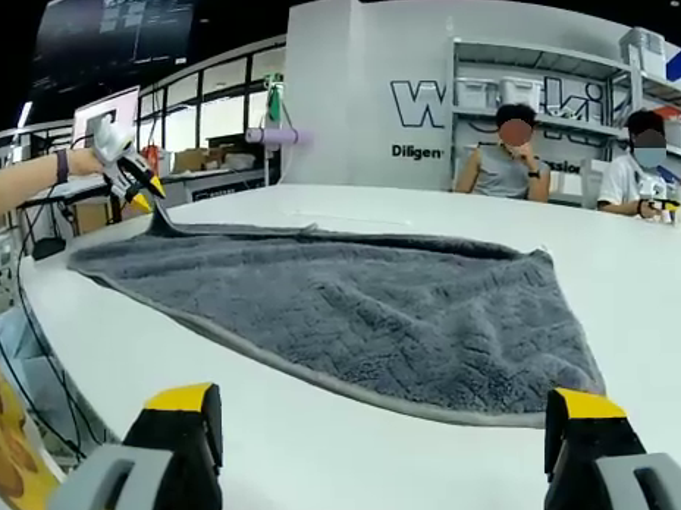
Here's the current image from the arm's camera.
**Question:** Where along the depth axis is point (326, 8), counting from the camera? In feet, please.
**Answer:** 8.9 ft

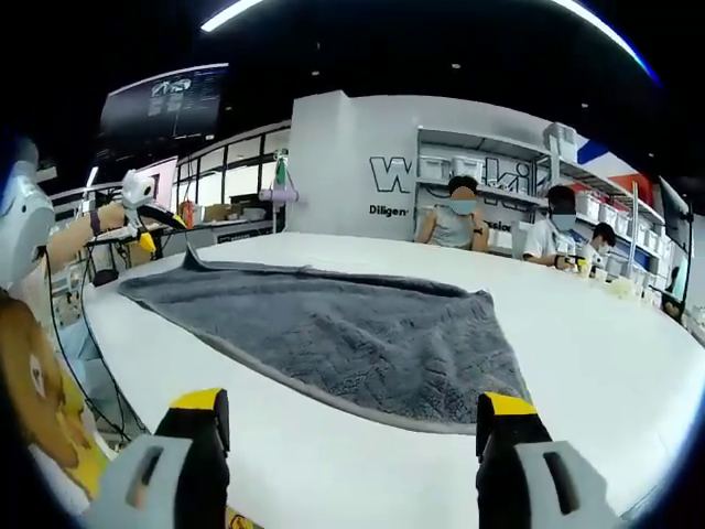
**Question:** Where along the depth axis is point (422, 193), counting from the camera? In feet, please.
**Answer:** 9.4 ft

